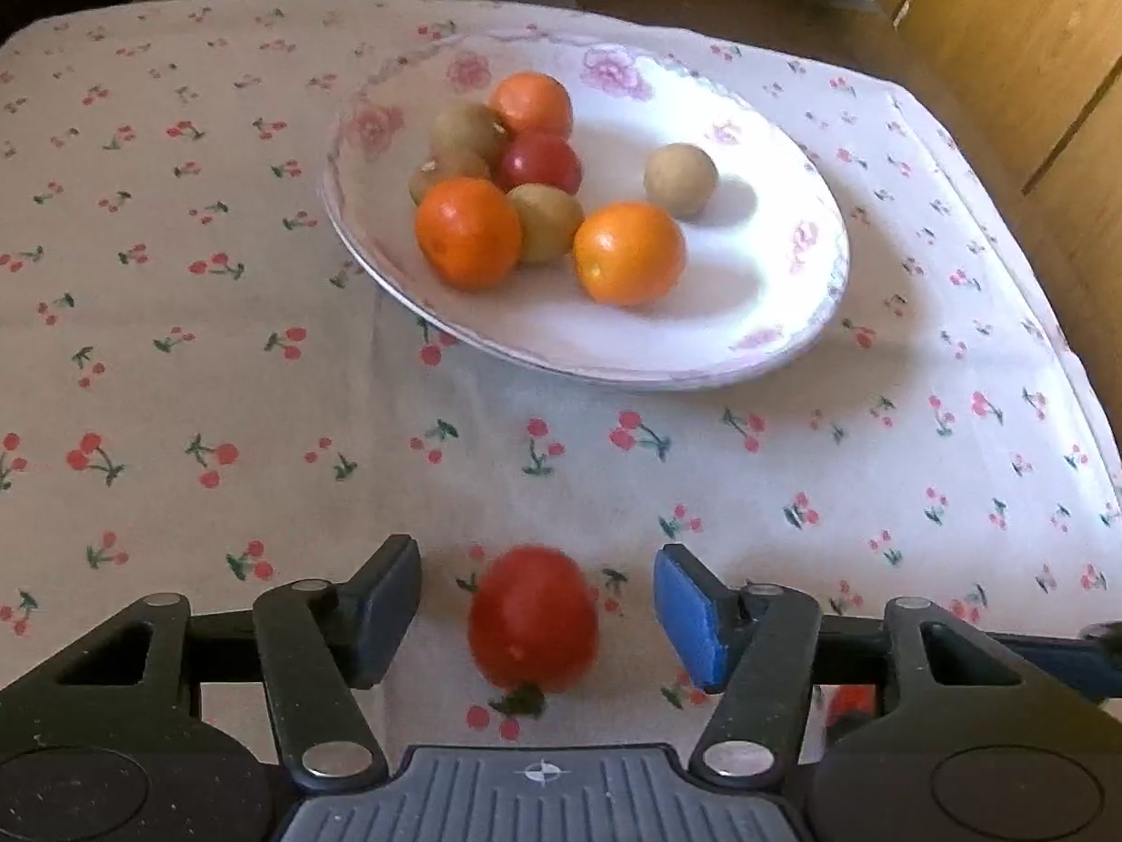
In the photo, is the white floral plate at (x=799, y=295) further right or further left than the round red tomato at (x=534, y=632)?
right

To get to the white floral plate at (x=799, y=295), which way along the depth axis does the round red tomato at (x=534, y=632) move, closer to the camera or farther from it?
farther

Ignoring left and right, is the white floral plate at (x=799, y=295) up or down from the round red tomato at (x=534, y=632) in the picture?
up

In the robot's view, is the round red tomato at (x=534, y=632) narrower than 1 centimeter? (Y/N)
N

